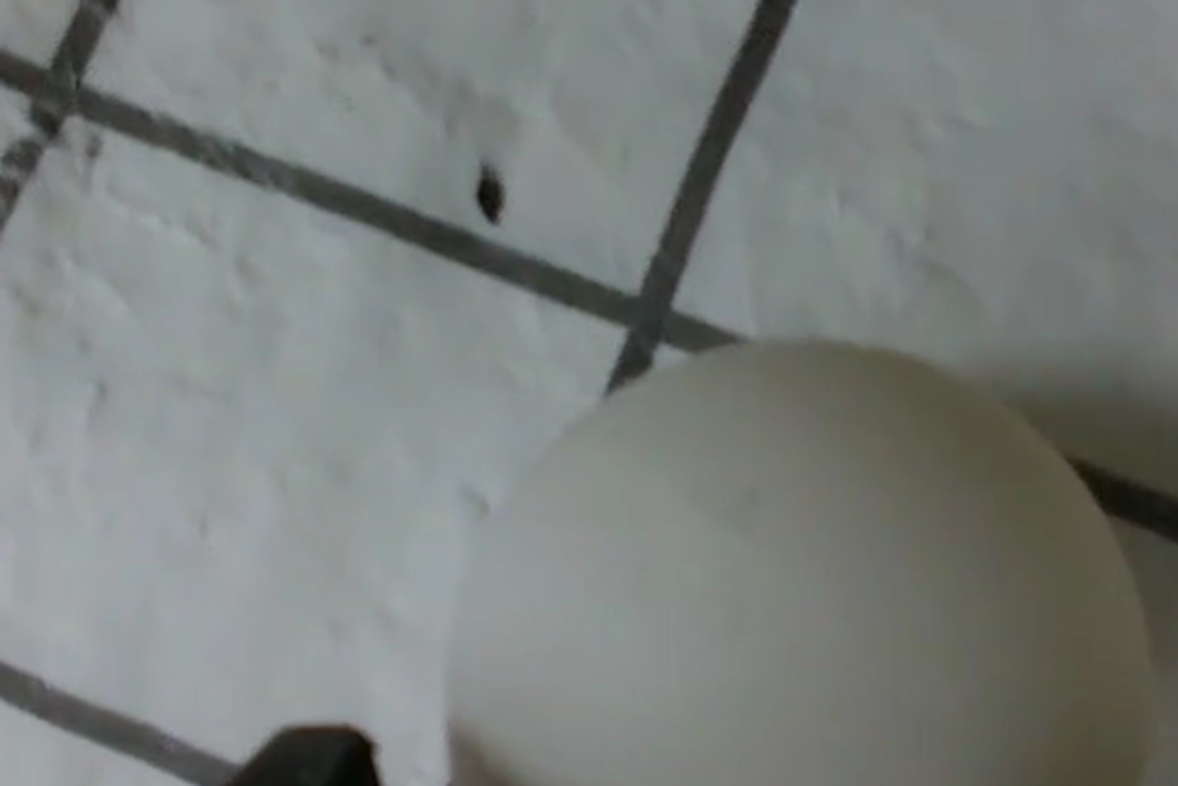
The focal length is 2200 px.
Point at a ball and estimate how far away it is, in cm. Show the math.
Pixel: (797, 658)
Endpoints: (449, 703), (1152, 703)
Size in the image = 1152 - 449 = 703 px
Actual size: about 3.8 cm
Distance = focal length * actual size / size in the image = 2200 * 3.8 / 703 = 11.9 cm
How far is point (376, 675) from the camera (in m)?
0.15
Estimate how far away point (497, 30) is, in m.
0.16
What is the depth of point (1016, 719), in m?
0.11
